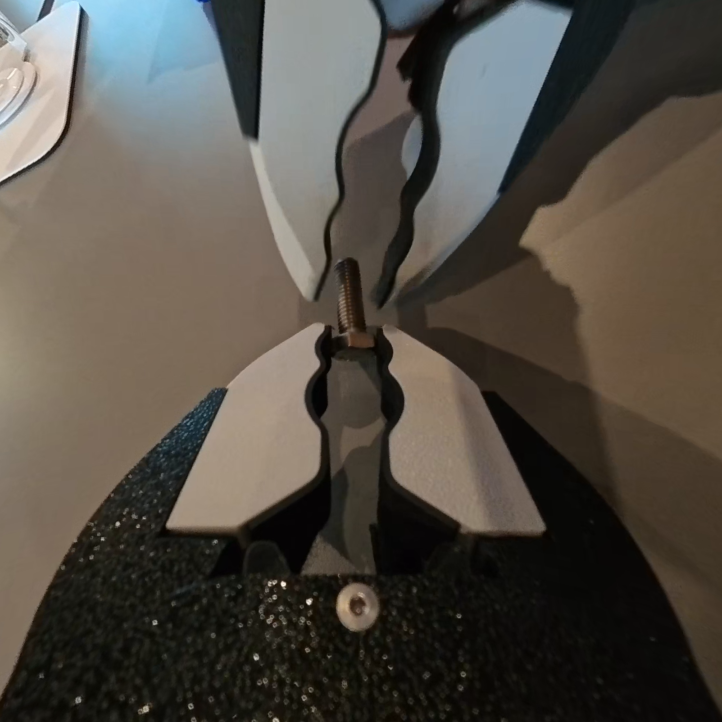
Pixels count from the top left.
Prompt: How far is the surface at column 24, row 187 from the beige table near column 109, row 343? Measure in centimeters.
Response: 19.9 cm.

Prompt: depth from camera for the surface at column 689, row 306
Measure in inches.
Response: 4.8 in.

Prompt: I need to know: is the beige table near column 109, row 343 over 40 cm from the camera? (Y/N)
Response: N.

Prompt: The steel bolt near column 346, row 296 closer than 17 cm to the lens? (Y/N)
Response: Y.

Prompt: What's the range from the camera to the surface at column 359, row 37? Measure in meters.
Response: 0.081 m.

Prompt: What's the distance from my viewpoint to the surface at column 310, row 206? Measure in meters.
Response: 0.105 m.

